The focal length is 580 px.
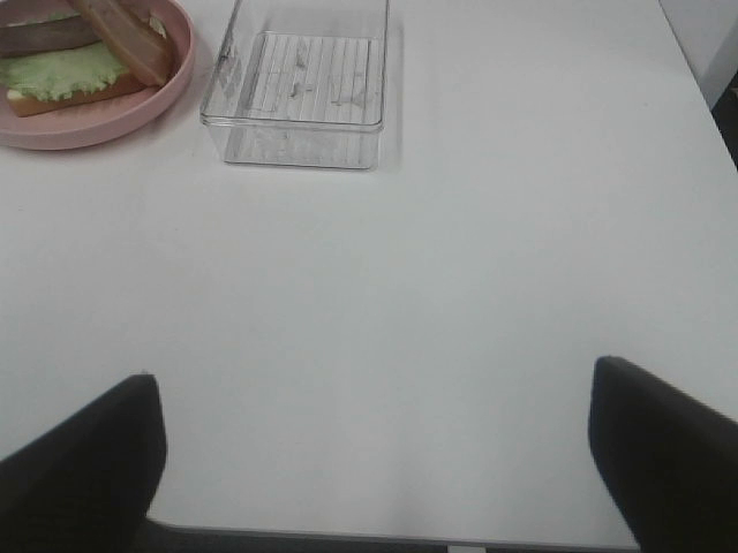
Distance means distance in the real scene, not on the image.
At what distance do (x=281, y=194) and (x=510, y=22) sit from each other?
11.89 inches

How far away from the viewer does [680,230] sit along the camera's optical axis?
419 millimetres

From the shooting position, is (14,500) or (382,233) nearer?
(14,500)

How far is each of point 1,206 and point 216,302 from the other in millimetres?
182

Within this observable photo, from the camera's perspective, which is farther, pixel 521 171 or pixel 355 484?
pixel 521 171

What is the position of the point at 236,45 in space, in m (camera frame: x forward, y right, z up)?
(0.503, -0.114, 0.183)

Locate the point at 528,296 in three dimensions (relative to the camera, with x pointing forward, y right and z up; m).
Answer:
(0.384, 0.106, -0.027)

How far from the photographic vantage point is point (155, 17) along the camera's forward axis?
20.39 inches

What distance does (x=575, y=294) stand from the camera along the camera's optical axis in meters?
0.39

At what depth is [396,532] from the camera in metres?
0.30

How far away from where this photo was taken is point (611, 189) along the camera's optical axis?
17.39 inches

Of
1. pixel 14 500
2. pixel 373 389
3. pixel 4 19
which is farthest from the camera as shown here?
pixel 4 19

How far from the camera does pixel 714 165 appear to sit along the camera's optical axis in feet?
1.50

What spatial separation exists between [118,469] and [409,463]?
243 mm

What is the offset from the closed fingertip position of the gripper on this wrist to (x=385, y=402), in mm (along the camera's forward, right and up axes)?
(219, 10, -55)

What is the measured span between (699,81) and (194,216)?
1.508 ft

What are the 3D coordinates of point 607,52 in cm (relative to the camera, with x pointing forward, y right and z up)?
(54.0, 22.1, 18.9)

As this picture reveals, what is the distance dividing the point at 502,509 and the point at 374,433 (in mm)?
78

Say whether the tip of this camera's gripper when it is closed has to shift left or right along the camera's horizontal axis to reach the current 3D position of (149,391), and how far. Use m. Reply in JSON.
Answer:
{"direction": "left", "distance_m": 0.043}

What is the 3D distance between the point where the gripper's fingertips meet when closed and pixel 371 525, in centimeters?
21.2

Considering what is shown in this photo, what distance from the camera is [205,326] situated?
367 millimetres

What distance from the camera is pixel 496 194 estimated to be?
1.431 ft

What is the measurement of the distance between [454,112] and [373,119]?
0.229 feet

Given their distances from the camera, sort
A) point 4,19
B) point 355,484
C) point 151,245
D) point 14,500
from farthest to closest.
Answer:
point 4,19
point 151,245
point 355,484
point 14,500

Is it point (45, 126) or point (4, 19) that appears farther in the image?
point (4, 19)

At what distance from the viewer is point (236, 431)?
1.079 feet

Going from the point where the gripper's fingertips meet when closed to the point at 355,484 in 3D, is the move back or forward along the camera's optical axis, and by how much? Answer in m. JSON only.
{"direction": "forward", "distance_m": 0.193}
